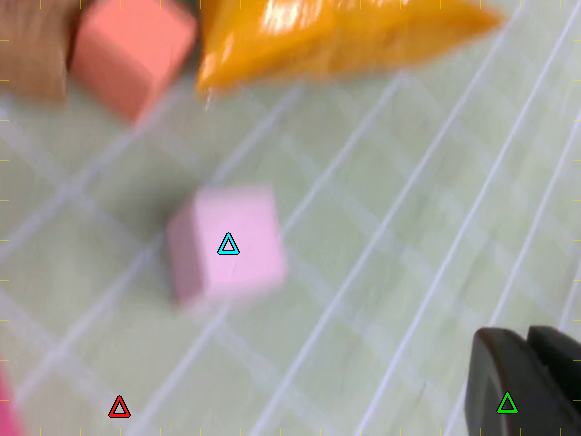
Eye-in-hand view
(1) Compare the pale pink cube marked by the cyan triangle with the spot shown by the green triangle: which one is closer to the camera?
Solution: the spot shown by the green triangle
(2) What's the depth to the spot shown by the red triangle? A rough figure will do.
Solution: around 23 centimetres
